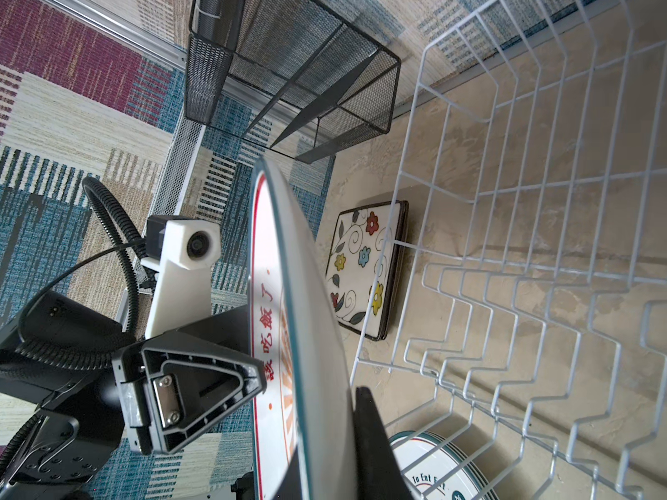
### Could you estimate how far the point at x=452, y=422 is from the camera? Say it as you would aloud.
Thirty-four centimetres

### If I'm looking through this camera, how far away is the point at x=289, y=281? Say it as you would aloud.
Eight centimetres

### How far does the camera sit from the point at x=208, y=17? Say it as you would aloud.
Forty-seven centimetres

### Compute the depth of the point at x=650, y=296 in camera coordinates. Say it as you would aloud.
Twenty-two centimetres

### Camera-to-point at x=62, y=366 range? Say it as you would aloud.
Twenty-one centimetres

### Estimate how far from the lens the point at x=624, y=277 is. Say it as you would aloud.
Twenty-two centimetres

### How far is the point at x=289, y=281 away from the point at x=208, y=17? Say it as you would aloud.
Fifty-eight centimetres

